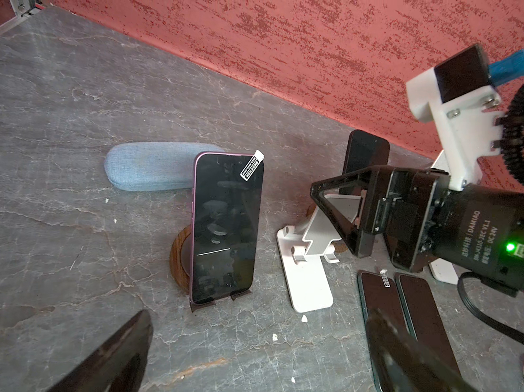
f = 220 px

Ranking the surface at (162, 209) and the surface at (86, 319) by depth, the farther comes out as the surface at (162, 209).
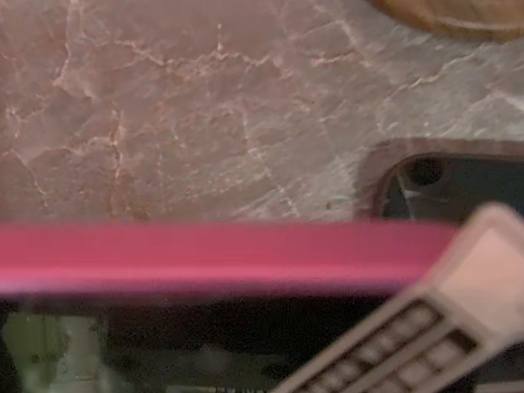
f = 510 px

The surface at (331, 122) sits 158mm from the camera.
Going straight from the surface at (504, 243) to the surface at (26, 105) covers 145mm.
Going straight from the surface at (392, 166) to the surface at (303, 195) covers 25mm.
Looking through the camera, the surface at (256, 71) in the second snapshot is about 158mm away.
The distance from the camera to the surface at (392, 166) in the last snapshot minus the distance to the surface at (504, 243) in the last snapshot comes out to 116mm.
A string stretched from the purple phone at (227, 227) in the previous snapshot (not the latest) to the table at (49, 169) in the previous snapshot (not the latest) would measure 237mm.
